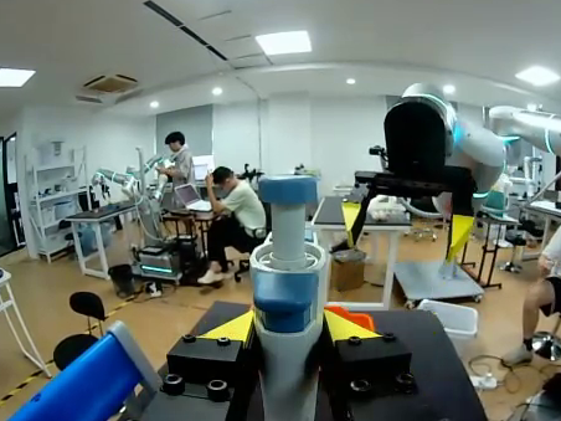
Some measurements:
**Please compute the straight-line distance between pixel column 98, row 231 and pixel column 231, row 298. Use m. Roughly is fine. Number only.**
1.70

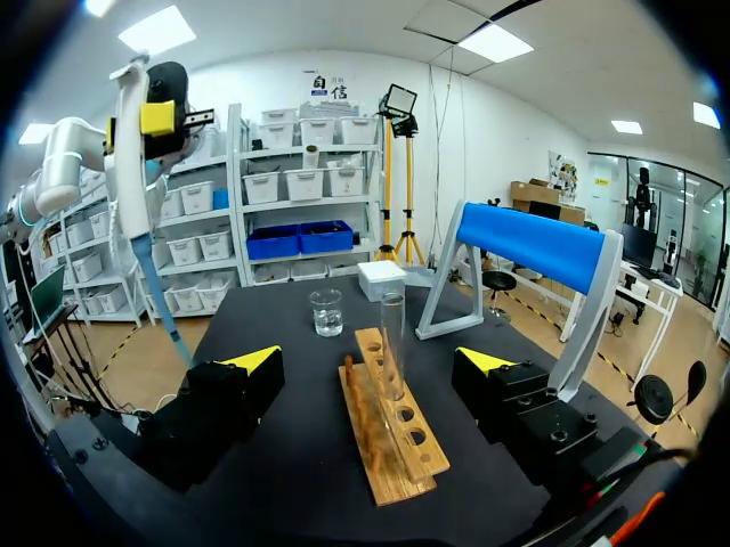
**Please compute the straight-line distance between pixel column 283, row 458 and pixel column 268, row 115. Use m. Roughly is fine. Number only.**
2.06

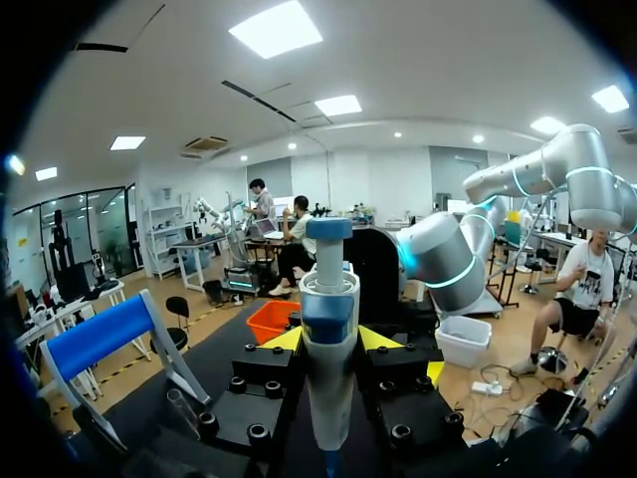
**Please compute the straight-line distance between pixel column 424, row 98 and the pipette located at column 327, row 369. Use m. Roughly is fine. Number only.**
3.30

